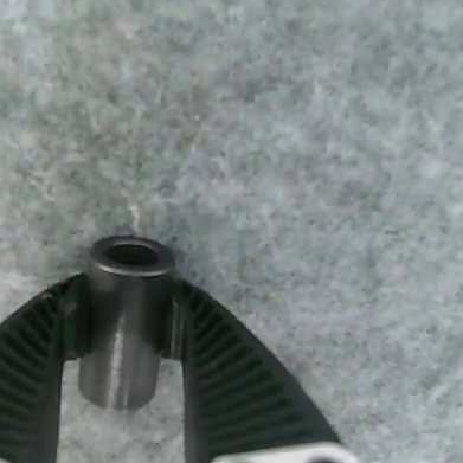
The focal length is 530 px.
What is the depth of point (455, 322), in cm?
12.7
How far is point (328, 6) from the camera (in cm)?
10.6
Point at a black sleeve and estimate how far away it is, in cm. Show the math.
Location: (124, 338)
Edge pixels: (125, 409), (139, 238)
Size in pixels = sqrt((139 - 125)**2 + (409 - 238)**2) = 172 px
True size ~ 3.8 cm
Depth = focal length * true size / size in pixels = 530 * 3.8 / 172 = 11.7 cm
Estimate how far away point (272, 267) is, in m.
0.124
